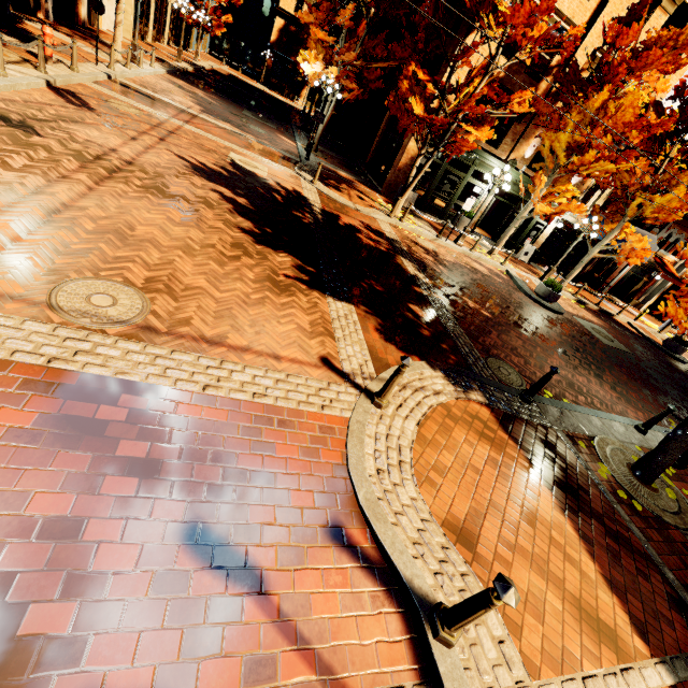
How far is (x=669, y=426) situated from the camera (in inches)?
378

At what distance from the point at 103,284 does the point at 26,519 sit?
3036 millimetres

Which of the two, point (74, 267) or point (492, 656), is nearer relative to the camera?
point (492, 656)

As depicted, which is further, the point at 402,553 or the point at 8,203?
the point at 8,203

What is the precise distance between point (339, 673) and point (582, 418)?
6946 mm

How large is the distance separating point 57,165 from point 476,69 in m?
13.4

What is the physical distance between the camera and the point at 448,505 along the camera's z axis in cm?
405

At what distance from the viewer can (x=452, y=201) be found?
62.2 feet

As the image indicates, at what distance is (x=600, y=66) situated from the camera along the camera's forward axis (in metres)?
14.7

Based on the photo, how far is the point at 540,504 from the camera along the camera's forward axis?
4.57 m

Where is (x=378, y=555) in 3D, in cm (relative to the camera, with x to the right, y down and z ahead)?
(33, 200, 325)

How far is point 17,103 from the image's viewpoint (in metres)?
7.77

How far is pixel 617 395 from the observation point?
32.1 feet

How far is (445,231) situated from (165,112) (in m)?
13.2

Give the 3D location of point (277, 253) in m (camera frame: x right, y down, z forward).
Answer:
(-1.44, -1.98, 7.49)

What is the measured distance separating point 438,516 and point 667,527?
4.52 m

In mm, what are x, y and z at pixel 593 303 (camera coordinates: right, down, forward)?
(14645, -2362, 20156)

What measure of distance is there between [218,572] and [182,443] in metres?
1.19

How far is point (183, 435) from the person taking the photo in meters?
3.34

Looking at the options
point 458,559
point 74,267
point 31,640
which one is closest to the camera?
point 31,640

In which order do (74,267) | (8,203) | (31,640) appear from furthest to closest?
(8,203) → (74,267) → (31,640)

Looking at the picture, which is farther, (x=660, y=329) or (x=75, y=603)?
(x=660, y=329)

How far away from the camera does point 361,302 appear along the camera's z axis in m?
7.34
